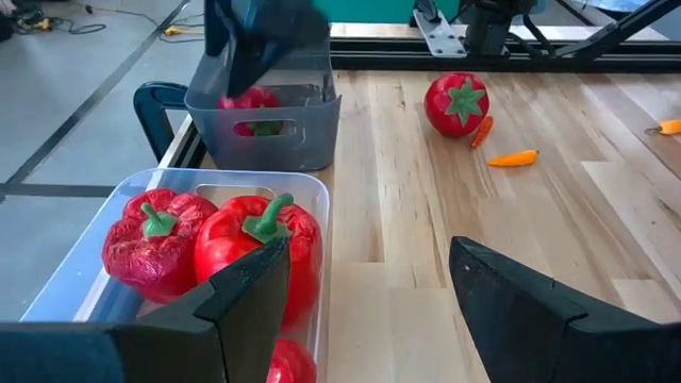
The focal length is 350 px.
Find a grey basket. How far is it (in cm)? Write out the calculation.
Position in the image: (296, 150)
Edges: (194, 120), (340, 104)
Apparent size = √((340 - 194)² + (120 - 104)²) = 147 px
Physical size ≈ 12.6 cm
Distance = focal length × physical size / apparent size = 350 × 12.6 / 147 = 30.0 cm
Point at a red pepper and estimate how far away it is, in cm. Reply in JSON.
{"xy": [147, 253], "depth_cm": 19.6}
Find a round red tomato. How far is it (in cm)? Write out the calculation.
Position in the image: (458, 100)
Edges: (443, 76), (471, 132)
Apparent size = √((471 - 443)² + (132 - 76)²) = 63 px
Physical size ≈ 6.7 cm
Distance = focal length × physical size / apparent size = 350 × 6.7 / 63 = 37.2 cm
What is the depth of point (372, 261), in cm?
28.0
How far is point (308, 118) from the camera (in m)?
0.299
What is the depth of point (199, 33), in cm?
282.2
